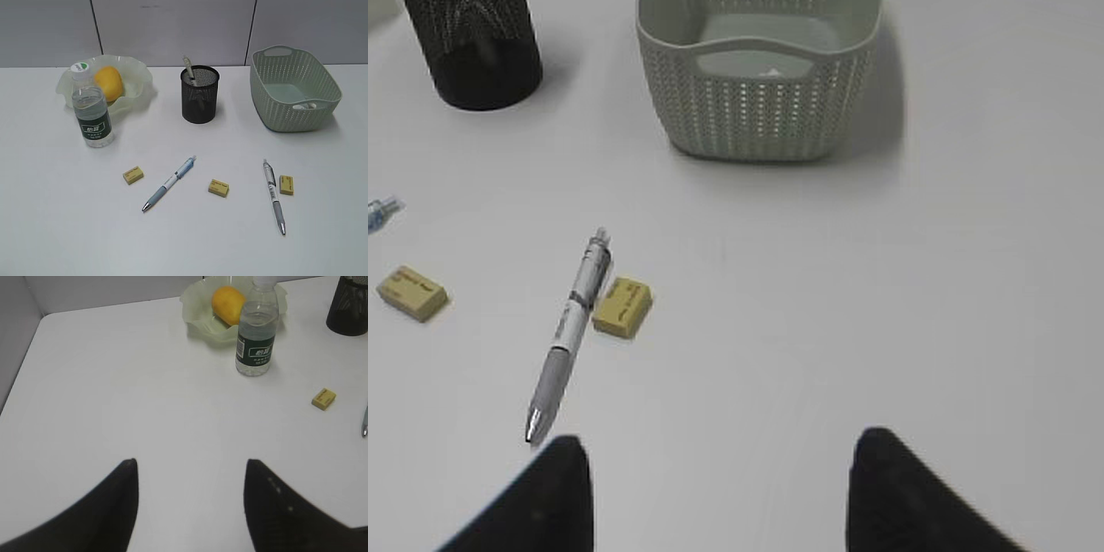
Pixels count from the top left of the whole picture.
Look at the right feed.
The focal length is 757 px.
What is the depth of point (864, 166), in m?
0.49
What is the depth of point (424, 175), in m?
0.49
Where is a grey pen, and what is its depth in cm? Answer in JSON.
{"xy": [570, 331], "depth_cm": 40.4}
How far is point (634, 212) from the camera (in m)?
0.47
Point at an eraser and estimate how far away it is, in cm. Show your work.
Location: (622, 307)
Edges: (609, 333), (635, 280)
Apparent size = sqrt((635 - 609)^2 + (333 - 280)^2) = 59 px
Actual size ≈ 3.3 cm
Depth = focal length * actual size / apparent size = 757 * 3.3 / 59 = 42.3 cm
